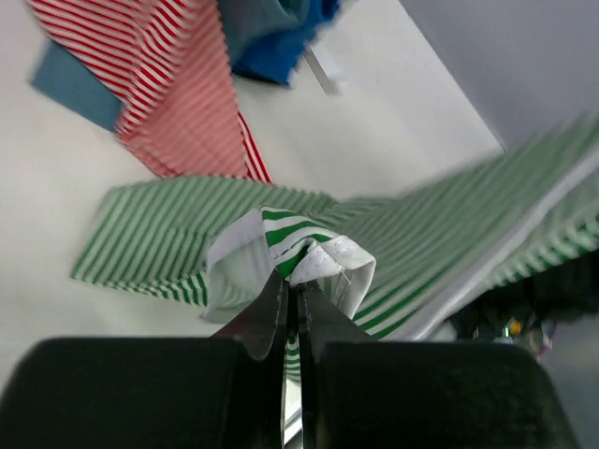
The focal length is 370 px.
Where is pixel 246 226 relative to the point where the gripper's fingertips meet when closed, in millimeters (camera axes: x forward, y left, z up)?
(14, 22, 20)

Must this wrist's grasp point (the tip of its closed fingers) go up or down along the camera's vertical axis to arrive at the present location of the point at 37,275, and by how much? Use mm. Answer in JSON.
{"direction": "down", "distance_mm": 24}

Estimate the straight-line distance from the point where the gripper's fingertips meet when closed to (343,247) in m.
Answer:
0.03

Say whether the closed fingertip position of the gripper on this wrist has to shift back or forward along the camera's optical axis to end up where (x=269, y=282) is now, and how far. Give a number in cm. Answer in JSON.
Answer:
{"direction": "back", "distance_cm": 2.8}

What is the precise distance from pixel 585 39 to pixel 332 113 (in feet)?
1.39

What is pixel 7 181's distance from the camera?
0.34 meters

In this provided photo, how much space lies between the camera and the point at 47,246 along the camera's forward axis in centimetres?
33.4

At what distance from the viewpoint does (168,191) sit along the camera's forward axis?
0.37 meters

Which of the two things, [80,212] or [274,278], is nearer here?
[274,278]

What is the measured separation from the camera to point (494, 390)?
31 mm

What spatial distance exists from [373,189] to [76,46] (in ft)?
1.26

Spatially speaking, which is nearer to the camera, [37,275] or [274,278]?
[274,278]

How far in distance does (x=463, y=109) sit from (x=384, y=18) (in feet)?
0.69

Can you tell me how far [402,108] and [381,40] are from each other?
5.07 inches

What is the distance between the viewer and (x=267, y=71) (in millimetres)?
460

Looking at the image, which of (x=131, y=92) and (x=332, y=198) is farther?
(x=332, y=198)

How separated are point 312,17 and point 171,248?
0.28 meters

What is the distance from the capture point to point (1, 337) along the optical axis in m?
0.30

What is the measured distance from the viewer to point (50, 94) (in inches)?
14.72

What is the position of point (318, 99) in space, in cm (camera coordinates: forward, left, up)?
(51.2, -2.5, 18.1)

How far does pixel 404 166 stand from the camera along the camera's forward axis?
53.7cm

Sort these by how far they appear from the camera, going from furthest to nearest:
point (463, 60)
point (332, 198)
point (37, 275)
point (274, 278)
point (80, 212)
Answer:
point (463, 60) > point (332, 198) > point (80, 212) > point (37, 275) > point (274, 278)

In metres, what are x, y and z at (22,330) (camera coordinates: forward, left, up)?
(0.309, 0.238, -0.088)

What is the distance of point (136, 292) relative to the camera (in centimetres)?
35.1

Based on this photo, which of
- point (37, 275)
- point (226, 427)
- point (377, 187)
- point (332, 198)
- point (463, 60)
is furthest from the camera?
point (463, 60)

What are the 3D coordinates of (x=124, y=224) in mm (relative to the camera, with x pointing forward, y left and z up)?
(360, 175, 3)

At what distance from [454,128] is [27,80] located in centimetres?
58.9
